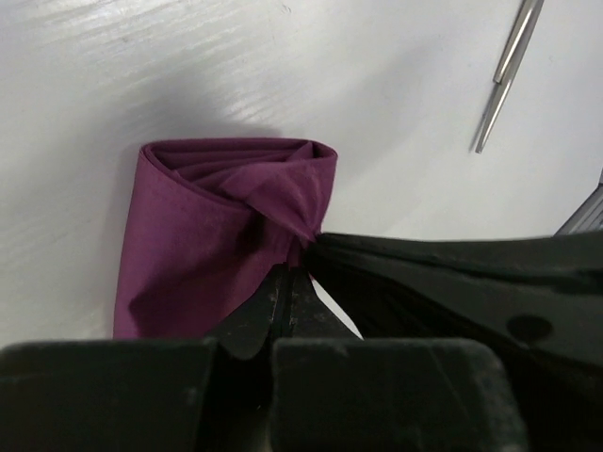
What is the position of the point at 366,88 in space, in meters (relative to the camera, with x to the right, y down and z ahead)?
(0.030, -0.070, 0.180)

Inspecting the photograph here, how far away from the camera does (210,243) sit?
0.125 metres

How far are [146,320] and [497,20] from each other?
25.8 cm

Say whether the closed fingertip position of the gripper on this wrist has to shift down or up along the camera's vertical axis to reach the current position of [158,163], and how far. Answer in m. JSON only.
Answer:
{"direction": "up", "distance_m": 0.038}

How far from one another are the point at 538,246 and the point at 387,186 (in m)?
0.128

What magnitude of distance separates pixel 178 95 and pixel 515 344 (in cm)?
12.4

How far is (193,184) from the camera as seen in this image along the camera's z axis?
120 mm

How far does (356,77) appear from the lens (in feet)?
0.573

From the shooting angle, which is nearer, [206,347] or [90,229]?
[206,347]

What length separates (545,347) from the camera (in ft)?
0.243

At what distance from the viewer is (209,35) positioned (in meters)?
0.127

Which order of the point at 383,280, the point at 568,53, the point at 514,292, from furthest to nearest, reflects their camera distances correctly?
the point at 568,53, the point at 383,280, the point at 514,292

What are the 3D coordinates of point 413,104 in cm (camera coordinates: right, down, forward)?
(6.1, -7.1, 20.7)

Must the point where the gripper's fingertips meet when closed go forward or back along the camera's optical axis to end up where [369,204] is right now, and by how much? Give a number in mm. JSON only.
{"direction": "forward", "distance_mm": 66}

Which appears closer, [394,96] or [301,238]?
[301,238]

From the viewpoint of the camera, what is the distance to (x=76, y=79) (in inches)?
4.27

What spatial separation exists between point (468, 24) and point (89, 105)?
20.5cm

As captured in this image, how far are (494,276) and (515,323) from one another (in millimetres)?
17

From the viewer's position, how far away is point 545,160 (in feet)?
1.182

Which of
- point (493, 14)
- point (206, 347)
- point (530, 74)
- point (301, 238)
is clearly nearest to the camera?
point (206, 347)

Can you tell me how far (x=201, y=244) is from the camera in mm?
124

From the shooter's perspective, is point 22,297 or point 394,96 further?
point 394,96

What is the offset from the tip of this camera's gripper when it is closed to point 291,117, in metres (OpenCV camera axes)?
(0.000, -0.066, 0.011)

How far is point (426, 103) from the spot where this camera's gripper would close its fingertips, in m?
0.135

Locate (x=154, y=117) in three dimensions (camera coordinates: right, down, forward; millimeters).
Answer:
(-51, -39, 126)

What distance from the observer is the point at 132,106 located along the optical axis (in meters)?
0.120

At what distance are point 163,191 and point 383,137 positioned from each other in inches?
5.11
